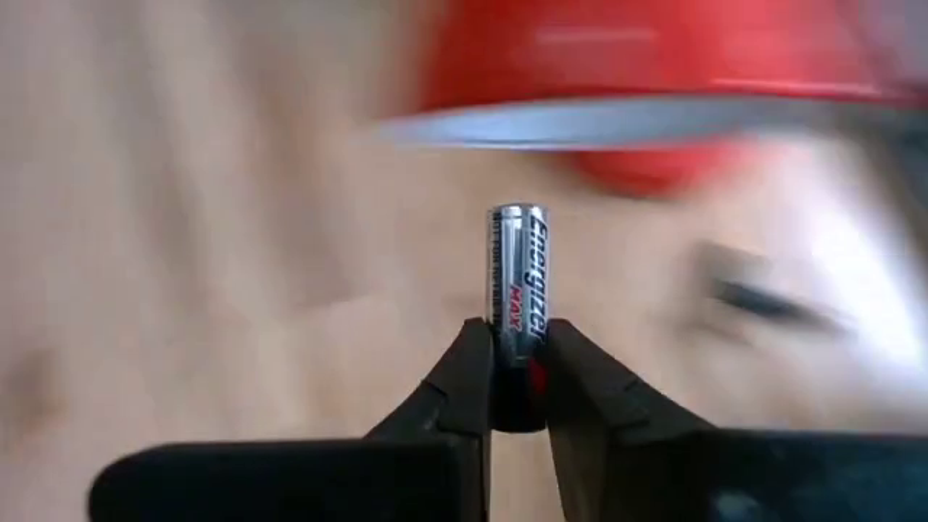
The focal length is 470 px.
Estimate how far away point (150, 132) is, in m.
0.242
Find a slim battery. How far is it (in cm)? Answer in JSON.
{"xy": [516, 222], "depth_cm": 9.8}
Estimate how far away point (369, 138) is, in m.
0.258
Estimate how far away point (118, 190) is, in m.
0.234
